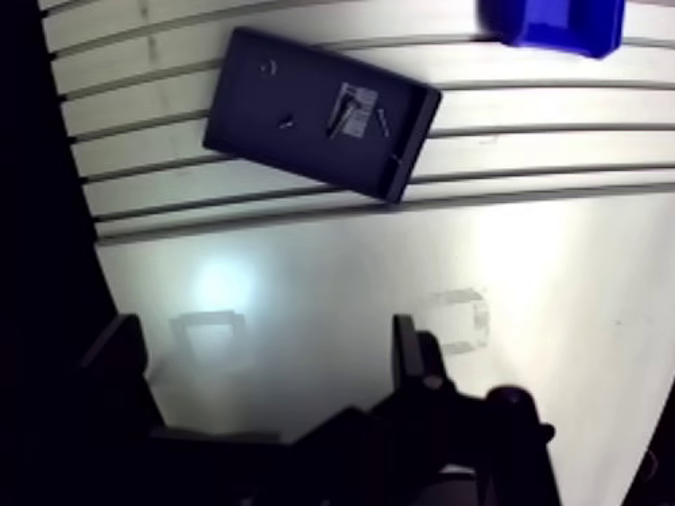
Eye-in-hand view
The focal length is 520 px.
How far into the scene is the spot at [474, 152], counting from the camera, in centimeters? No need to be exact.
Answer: approx. 53 centimeters
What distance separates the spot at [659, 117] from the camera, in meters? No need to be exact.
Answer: approx. 0.50 meters
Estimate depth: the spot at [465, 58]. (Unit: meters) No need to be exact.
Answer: approx. 0.48 meters
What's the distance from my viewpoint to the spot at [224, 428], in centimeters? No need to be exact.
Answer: approx. 71 centimeters
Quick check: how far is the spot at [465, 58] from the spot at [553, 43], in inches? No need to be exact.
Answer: approx. 4 inches
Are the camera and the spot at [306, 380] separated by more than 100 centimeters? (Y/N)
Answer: N
